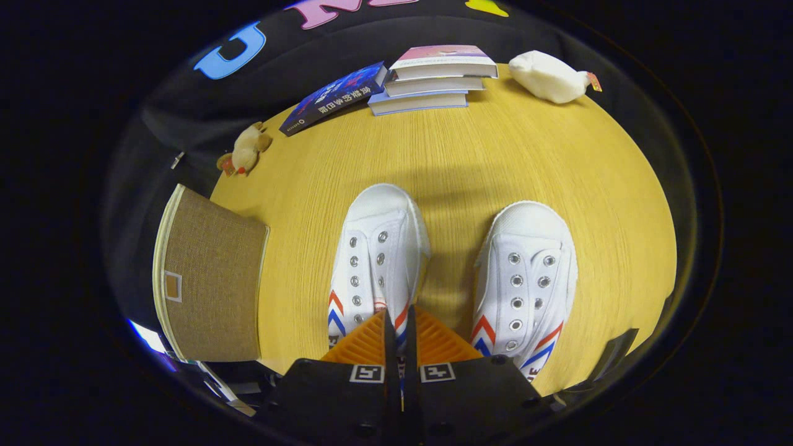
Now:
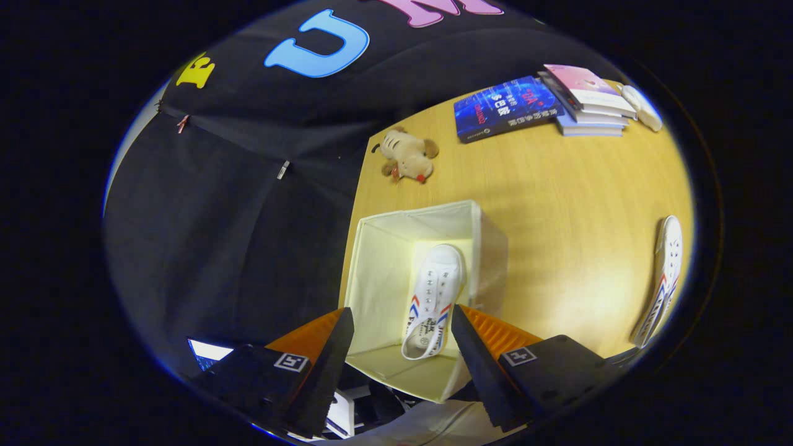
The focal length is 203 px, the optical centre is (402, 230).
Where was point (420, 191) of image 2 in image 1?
[243, 182]
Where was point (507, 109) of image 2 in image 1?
[324, 97]
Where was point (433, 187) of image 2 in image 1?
[251, 178]
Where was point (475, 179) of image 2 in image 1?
[274, 170]
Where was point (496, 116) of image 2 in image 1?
[312, 105]
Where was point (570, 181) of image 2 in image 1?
[349, 162]
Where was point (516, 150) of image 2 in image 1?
[318, 138]
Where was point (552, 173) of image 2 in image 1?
[334, 157]
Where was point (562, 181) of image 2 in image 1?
[340, 164]
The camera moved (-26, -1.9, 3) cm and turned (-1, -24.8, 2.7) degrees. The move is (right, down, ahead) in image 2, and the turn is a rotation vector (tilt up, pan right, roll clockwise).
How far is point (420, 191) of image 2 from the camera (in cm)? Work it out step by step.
Same point in image 1: (243, 182)
Lens distortion: too large to triangulate
Depth ≈ 48.7 cm
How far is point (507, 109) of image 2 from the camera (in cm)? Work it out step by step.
Same point in image 1: (324, 97)
Lens distortion: too large to triangulate
Depth ≈ 32.0 cm
